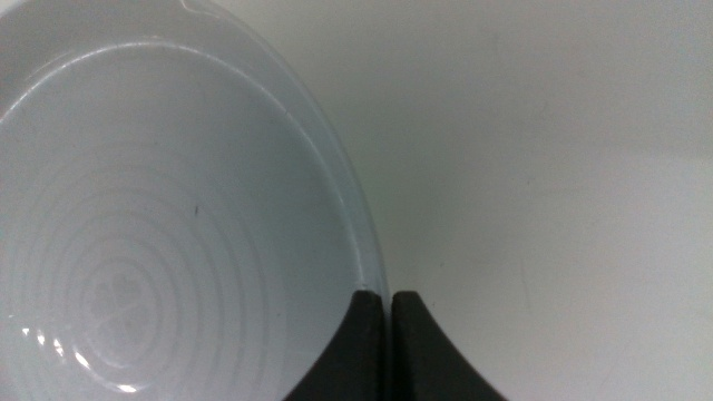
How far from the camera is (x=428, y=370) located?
8.3cm

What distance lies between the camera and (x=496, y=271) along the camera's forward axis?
7.41 inches

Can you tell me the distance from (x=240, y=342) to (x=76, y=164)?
77 millimetres

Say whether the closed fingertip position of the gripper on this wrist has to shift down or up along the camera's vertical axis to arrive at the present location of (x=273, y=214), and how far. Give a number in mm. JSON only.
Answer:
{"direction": "up", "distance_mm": 29}

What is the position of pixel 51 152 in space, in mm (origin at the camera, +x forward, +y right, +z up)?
(162, -95, 16)

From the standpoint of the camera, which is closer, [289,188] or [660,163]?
[289,188]

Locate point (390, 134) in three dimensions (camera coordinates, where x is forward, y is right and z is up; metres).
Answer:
(0.207, 0.017, 0.028)

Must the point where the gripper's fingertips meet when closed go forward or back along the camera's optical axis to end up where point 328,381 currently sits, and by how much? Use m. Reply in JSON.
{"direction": "back", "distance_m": 0.040}

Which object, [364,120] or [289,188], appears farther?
[364,120]

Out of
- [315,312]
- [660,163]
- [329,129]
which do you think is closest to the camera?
[315,312]

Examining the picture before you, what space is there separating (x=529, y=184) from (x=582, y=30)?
65 mm

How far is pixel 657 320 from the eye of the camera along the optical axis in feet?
0.572

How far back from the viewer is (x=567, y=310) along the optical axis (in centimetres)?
18.1

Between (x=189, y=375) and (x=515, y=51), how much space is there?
16.9cm

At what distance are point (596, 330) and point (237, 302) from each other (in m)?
0.124

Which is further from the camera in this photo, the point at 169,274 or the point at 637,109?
the point at 637,109

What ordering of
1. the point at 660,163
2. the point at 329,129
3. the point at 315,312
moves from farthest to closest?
1. the point at 329,129
2. the point at 660,163
3. the point at 315,312

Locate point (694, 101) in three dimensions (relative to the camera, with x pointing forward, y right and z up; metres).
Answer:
(0.185, 0.127, 0.037)

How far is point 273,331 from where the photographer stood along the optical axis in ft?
0.492

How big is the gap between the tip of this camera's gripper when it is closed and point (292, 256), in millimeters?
42

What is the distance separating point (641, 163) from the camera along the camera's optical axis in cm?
18.5

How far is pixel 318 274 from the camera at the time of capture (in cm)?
14.9

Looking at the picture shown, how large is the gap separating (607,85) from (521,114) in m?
0.033

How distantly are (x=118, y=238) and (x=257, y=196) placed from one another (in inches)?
1.87

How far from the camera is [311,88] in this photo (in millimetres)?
220

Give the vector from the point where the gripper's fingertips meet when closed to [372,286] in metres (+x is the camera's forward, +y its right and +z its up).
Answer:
(0.078, 0.002, -0.001)

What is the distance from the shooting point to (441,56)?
21.0 cm
